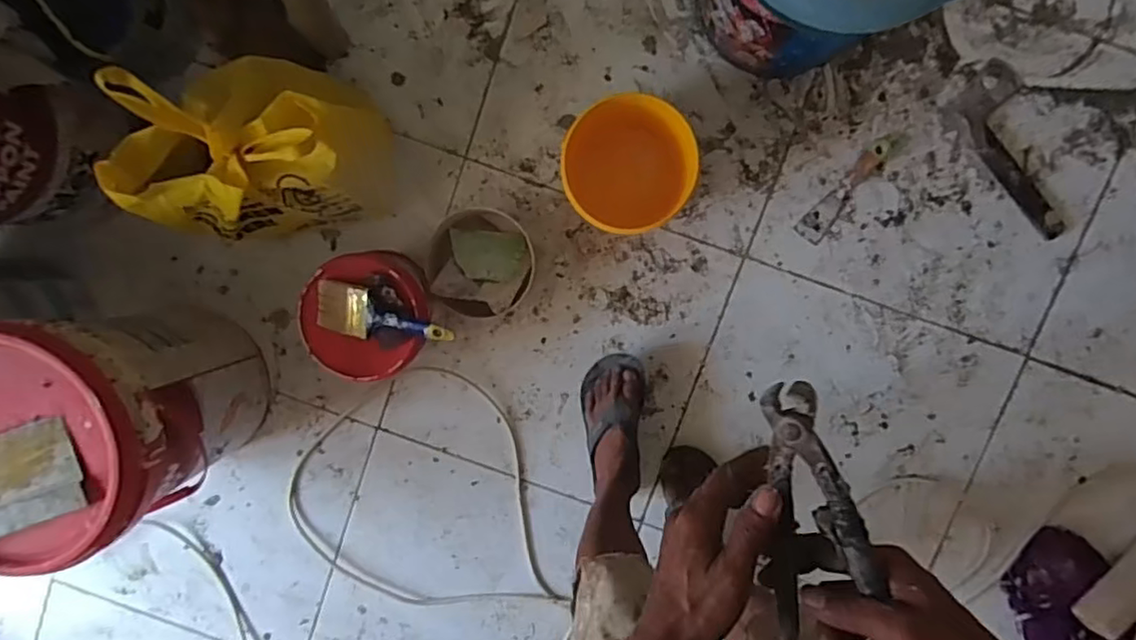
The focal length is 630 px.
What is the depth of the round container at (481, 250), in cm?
103.5
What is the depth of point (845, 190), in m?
1.03
